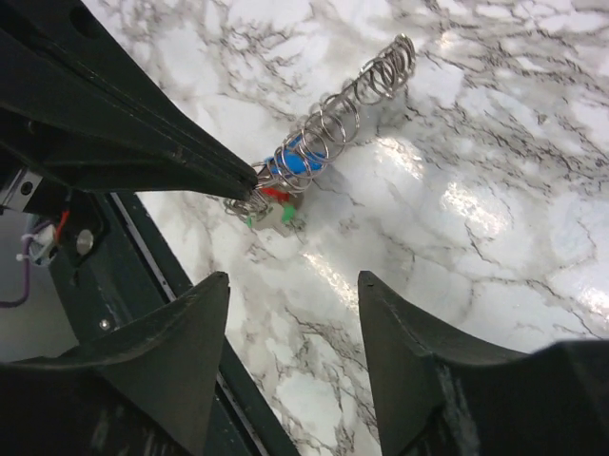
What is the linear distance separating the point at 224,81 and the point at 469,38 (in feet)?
0.738

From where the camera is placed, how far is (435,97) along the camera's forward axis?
262mm

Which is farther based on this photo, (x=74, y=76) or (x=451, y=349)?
(x=74, y=76)

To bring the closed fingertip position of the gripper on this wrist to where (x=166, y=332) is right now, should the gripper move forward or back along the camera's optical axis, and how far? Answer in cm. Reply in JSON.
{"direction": "back", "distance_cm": 6.2}

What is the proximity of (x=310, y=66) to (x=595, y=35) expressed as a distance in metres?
0.197

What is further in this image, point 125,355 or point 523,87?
point 523,87

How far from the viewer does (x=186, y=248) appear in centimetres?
35.5

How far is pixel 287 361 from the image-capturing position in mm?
284

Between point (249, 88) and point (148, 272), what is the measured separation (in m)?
0.208

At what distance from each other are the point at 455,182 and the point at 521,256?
0.062m

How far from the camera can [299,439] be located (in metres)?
0.269

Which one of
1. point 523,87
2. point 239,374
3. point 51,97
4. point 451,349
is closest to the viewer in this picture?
point 451,349

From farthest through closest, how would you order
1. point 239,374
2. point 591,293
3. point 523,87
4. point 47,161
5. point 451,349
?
1. point 239,374
2. point 523,87
3. point 591,293
4. point 47,161
5. point 451,349

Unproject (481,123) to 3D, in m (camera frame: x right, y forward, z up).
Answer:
(0.115, 0.245, 0.070)

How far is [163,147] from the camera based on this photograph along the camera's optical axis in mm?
131

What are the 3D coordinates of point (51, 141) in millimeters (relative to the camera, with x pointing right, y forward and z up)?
(-95, 138, 33)

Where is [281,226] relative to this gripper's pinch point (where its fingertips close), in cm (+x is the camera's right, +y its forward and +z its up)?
(-1.5, 15.7, 2.2)

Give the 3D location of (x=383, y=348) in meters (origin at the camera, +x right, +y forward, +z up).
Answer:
(0.020, 0.100, -0.032)

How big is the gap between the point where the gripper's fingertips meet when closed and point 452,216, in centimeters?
14.2

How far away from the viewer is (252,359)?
0.299 meters

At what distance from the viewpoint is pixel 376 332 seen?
0.355ft

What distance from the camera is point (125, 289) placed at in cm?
38.8

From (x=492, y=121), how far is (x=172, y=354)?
239mm

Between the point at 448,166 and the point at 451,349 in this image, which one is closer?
the point at 451,349

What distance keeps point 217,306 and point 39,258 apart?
0.465 m

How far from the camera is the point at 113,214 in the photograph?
41.8cm

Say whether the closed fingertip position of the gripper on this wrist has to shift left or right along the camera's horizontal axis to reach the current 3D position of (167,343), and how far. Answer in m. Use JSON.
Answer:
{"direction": "left", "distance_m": 0.025}
